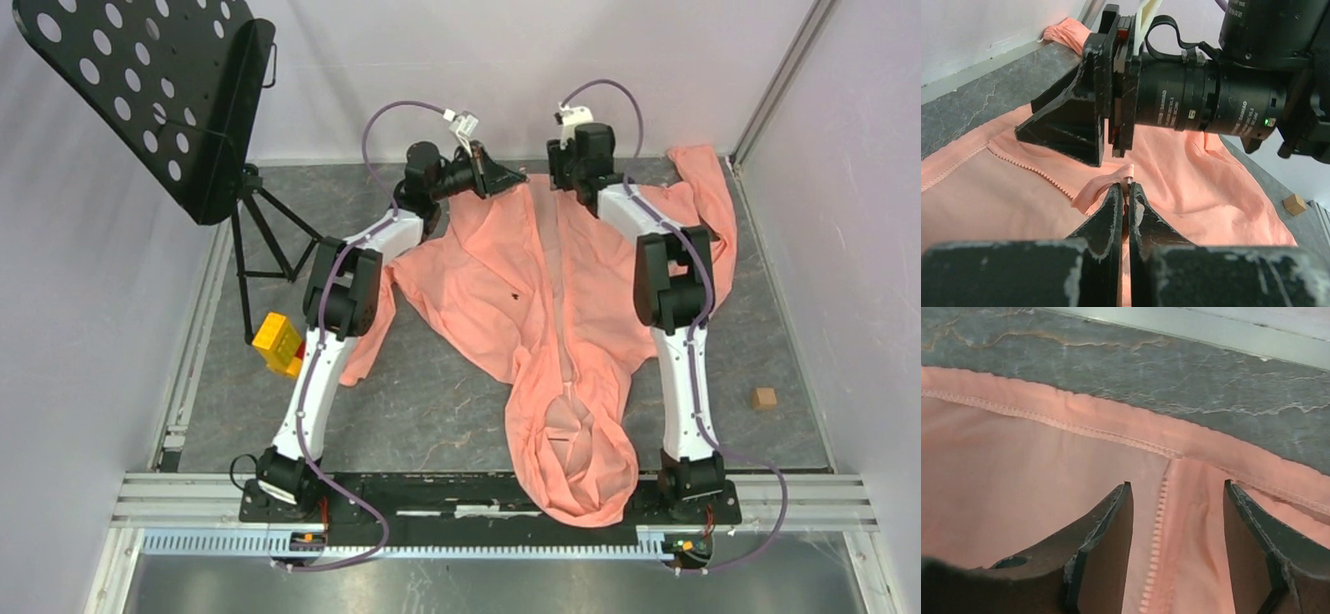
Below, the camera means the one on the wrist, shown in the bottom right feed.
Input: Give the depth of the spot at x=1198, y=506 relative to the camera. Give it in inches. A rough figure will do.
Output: 8in
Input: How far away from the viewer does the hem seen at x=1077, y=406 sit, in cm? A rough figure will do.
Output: 21cm
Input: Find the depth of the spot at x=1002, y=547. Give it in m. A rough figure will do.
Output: 0.21m
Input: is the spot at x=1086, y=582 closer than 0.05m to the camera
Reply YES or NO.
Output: NO
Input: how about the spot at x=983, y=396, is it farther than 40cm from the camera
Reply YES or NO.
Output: NO
